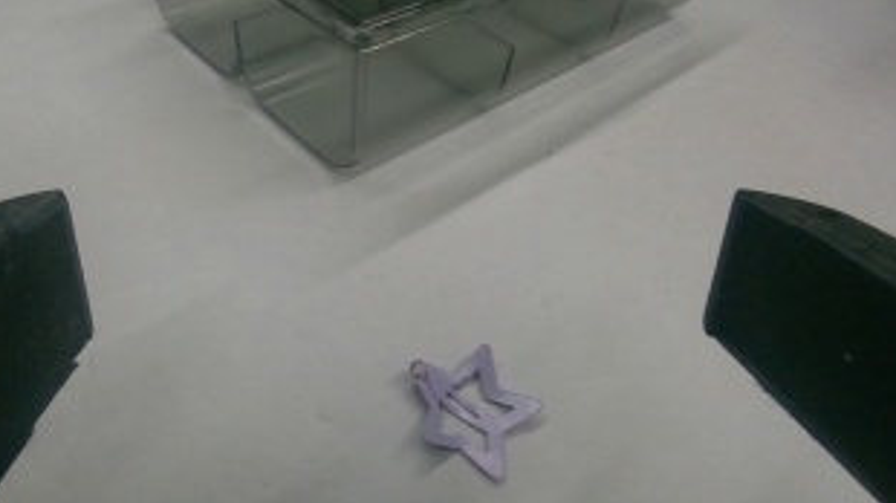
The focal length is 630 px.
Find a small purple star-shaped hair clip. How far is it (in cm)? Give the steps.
Pixel: (437, 383)
Edge pixels: (411, 366), (516, 427)
Size in pixels = sqrt((516 - 411)^2 + (427 - 366)^2) = 121 px
Actual size ≈ 2.7 cm
Distance from the camera = focal length * actual size / size in pixels = 630 * 2.7 / 121 = 14.1 cm
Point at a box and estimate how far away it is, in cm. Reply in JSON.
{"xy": [391, 13], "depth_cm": 16.3}
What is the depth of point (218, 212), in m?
0.179
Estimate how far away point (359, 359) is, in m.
0.149
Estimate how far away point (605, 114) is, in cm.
22.2
